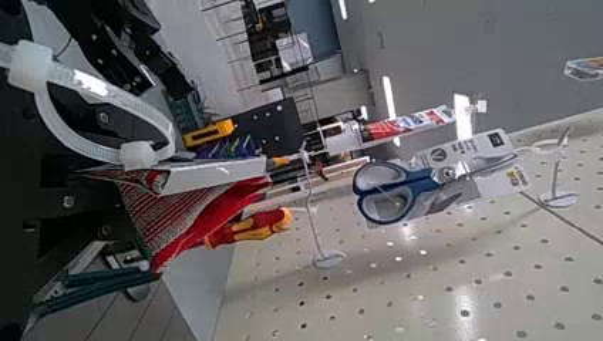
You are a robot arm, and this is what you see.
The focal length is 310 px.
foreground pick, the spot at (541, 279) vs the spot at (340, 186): spot at (541, 279)
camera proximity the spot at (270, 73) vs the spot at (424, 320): spot at (424, 320)
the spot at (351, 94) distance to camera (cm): 513
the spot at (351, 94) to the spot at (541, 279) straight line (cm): 509
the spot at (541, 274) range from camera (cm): 28
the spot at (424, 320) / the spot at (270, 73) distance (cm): 573
